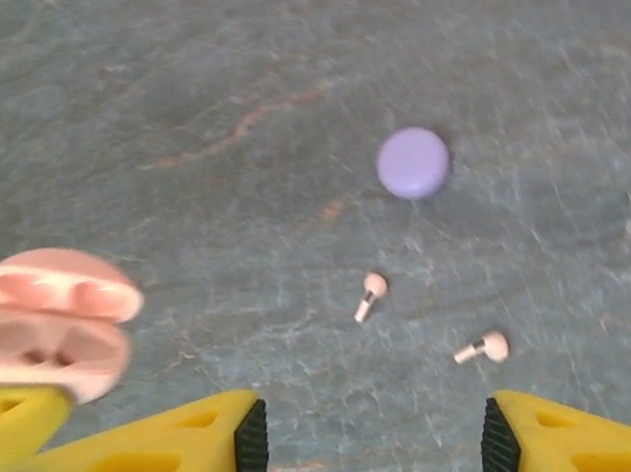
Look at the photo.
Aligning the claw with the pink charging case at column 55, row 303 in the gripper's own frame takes 0.105 m left and 0.036 m down.
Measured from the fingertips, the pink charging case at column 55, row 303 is 0.138 m away.
